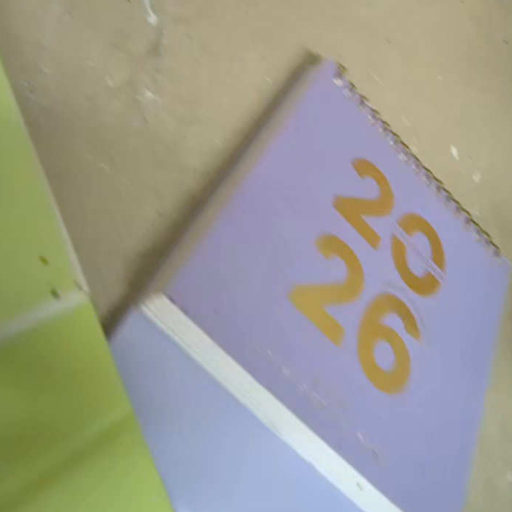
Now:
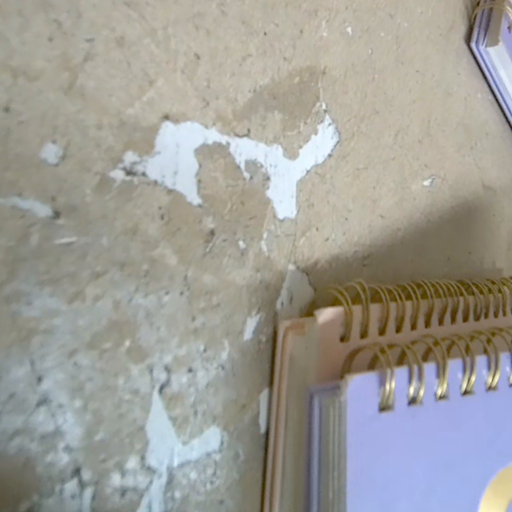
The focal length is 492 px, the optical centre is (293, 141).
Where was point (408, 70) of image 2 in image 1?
[483, 387]
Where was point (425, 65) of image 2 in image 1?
[497, 377]
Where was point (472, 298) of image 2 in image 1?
out of view
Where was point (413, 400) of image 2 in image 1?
out of view
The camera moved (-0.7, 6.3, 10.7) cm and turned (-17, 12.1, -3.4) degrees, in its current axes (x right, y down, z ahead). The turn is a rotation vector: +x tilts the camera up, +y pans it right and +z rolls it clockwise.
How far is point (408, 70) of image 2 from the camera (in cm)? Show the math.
In image 1: (483, 387)
Lens distortion: small, but non-square pixels can throw off triangulation
Estimated depth ~ 17.6 cm
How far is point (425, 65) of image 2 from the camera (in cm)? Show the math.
In image 1: (497, 377)
Lens distortion: small, but non-square pixels can throw off triangulation
Estimated depth ~ 18.5 cm
